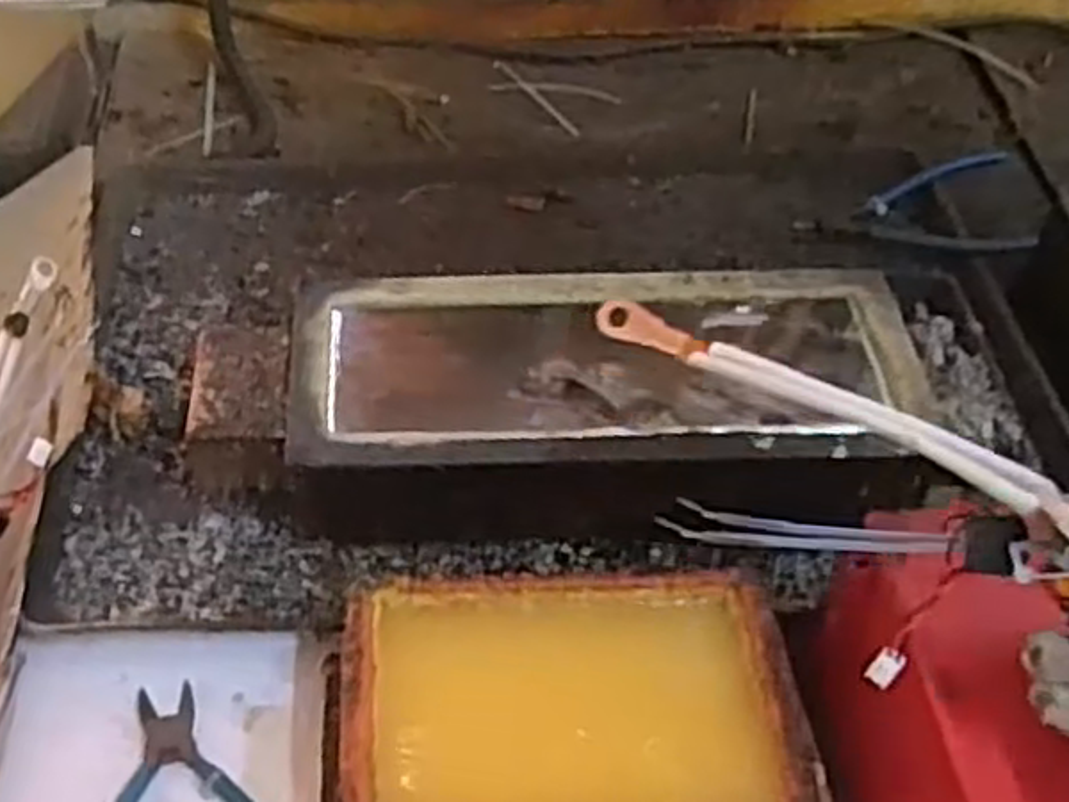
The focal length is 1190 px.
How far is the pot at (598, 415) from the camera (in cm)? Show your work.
Opposite edges: (286, 410), (931, 398)
Real span ≈ 36.9 cm
Span in the image = √((931 − 286)² + (410 − 398)²) = 645 px
Distance = focal length × real span ÷ span in the image = 1190 × 36.9 ÷ 645 = 68.1 cm
